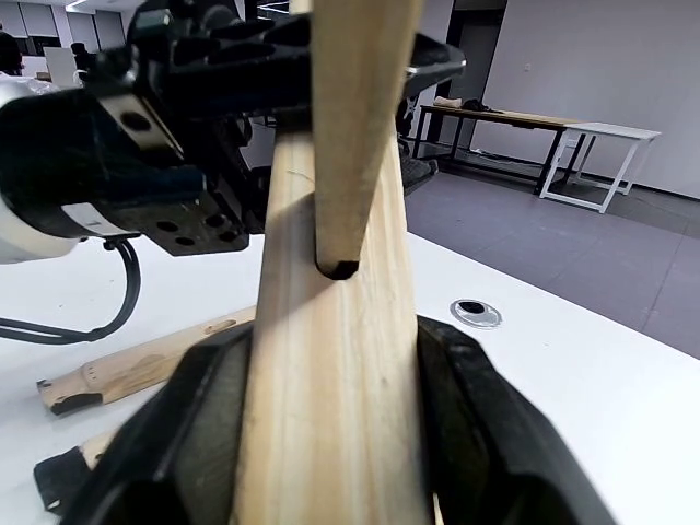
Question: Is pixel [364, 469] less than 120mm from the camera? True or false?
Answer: true

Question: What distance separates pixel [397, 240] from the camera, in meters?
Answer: It's 0.091m away.

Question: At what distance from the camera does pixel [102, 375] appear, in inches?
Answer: It's about 9.9in away.

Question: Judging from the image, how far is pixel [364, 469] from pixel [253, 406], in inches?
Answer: About 1.0in, straight-line.

